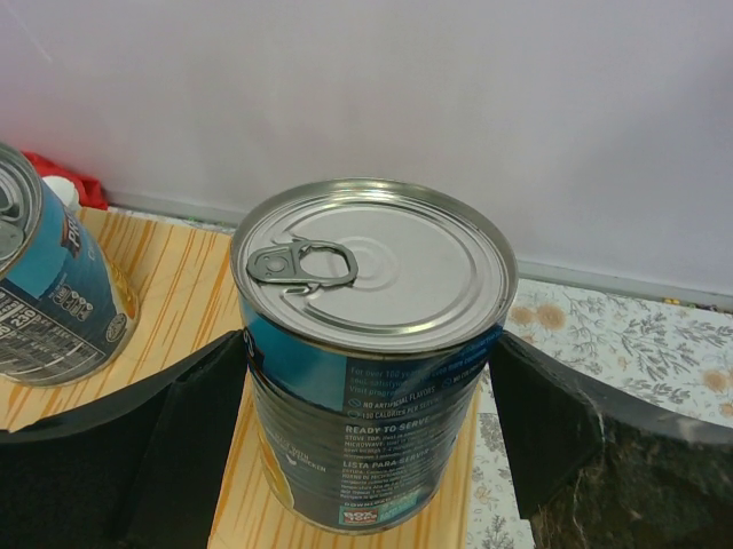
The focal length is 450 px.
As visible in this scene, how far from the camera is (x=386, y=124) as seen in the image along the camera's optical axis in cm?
50.3

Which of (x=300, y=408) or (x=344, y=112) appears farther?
(x=344, y=112)

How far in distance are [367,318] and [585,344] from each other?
1.898ft

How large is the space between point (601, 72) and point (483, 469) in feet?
1.429

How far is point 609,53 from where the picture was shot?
0.388m

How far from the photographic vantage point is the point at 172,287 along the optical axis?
0.916 feet

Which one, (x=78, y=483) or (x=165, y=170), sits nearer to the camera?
(x=78, y=483)

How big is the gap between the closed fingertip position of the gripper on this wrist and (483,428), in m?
0.450

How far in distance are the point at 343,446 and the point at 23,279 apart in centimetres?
14.5

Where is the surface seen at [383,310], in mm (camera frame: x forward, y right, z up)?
(111, 3, -8)

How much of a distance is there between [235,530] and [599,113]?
467 mm

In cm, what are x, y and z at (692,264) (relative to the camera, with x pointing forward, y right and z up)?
(60.6, 44.0, 2.1)

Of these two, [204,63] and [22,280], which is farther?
[204,63]

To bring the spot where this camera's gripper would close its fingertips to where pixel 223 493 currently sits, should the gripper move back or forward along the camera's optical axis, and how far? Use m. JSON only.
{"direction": "forward", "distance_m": 0.078}

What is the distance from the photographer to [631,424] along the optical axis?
7.0 cm

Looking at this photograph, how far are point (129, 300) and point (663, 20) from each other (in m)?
0.449

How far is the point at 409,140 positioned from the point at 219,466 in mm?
458

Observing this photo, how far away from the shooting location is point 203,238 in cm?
29.5

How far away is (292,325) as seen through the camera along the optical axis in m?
0.103

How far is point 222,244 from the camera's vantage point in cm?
29.4

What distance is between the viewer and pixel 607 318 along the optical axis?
62.1cm

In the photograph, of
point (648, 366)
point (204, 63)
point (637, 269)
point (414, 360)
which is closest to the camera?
point (414, 360)

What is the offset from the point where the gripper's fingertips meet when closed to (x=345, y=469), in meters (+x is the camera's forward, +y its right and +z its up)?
(-0.022, -0.006, -0.035)

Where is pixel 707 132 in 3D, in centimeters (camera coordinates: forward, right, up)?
(43.6, 33.1, 14.6)

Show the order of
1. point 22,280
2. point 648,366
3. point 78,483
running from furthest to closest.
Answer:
point 648,366, point 22,280, point 78,483

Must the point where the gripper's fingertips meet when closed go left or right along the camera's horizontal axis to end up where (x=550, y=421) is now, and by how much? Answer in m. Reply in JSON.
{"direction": "right", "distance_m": 0.040}

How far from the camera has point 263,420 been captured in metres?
0.139
